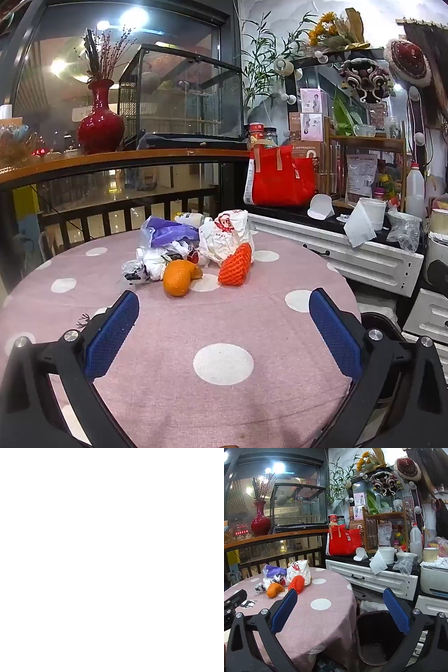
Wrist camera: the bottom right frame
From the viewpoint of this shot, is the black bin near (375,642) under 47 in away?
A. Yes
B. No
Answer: A.
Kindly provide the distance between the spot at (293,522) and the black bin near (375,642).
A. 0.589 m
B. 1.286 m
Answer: B.
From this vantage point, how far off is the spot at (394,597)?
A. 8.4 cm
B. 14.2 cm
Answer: A.
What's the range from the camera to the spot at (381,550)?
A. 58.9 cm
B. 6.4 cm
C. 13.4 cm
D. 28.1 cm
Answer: A.
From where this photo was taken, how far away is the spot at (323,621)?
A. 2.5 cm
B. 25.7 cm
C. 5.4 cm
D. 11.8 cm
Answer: B.
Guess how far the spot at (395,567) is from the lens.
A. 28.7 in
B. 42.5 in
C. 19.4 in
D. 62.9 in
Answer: C.
